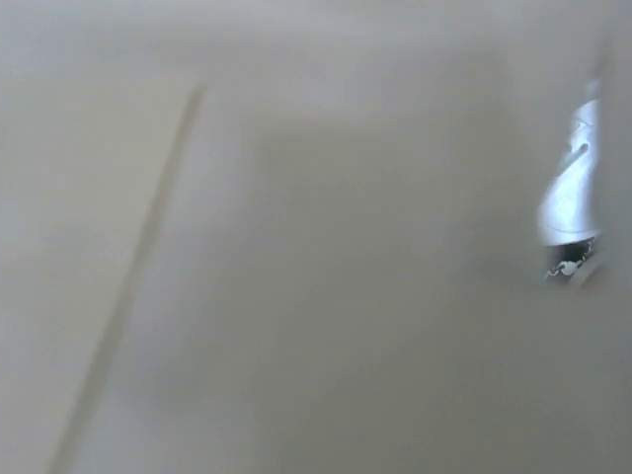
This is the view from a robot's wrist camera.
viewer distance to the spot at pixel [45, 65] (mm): 200
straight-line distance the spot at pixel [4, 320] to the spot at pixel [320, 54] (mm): 257
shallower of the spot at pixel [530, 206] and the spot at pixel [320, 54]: spot at pixel [320, 54]
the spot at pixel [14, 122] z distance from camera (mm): 210
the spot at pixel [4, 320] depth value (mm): 262
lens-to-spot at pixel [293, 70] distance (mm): 212
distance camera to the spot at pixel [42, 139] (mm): 215
